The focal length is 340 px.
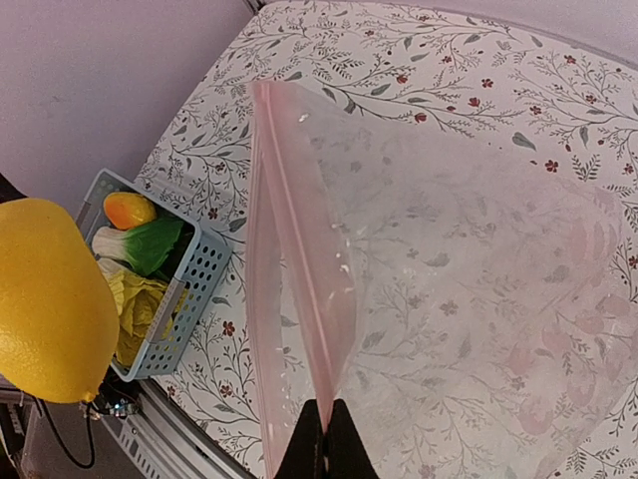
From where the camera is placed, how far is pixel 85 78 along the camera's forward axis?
446 mm

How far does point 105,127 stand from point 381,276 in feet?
1.805

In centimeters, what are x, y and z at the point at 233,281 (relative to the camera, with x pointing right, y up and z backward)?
(-10.8, -5.5, -41.3)

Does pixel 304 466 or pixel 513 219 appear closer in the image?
pixel 304 466

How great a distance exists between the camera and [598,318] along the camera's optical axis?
0.253 m

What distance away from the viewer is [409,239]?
353mm

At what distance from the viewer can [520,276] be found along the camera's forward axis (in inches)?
11.75

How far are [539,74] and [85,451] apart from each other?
924 millimetres

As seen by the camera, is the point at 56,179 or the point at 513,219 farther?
the point at 56,179

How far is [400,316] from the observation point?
1.085 feet

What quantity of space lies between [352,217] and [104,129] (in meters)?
0.493

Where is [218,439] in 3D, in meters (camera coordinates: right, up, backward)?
(-0.123, -0.244, -0.350)

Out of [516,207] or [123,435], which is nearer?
[516,207]

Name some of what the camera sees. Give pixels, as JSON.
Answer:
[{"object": "pinkish zipper strip", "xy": [300, 299]}]

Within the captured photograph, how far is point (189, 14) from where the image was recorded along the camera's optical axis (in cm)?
55.4

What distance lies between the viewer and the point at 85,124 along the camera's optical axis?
48.4cm

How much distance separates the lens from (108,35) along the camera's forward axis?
1.452 ft

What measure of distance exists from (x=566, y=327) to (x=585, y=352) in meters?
0.034
